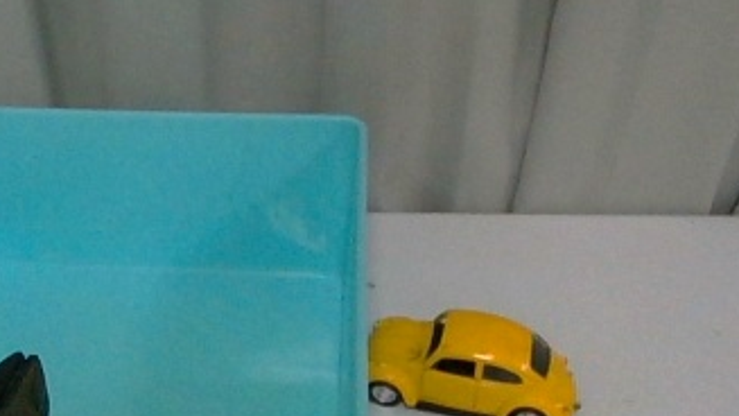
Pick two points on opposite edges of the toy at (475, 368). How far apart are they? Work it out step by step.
Real span ≈ 4.9 cm
Edges: (466, 415), (487, 313)
Apparent span = √((487 − 466)² + (415 − 313)²) = 104 px
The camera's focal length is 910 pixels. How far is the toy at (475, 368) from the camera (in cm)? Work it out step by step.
Distance = focal length × real span ÷ apparent span = 910 × 4.9 ÷ 104 = 42.9 cm
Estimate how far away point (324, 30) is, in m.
0.512
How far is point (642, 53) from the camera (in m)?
0.514
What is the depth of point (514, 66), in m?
0.531
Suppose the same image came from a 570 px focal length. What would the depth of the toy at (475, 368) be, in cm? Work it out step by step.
Distance = focal length × real span ÷ apparent span = 570 × 4.9 ÷ 104 = 26.9 cm
